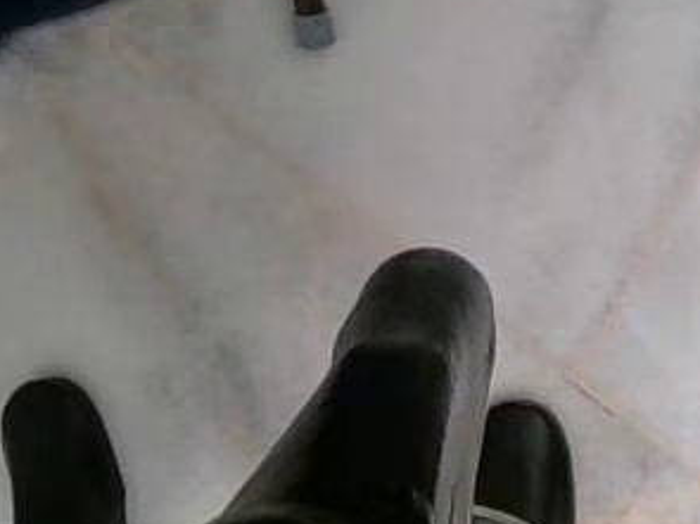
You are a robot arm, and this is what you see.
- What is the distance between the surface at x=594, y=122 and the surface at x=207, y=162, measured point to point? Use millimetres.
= 254
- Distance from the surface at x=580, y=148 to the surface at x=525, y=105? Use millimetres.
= 45
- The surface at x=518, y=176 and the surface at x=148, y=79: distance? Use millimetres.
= 255
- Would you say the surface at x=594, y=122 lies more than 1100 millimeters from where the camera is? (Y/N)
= N
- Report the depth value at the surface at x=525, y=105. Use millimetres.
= 598
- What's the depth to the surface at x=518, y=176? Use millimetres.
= 600
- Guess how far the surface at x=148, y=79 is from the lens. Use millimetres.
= 654
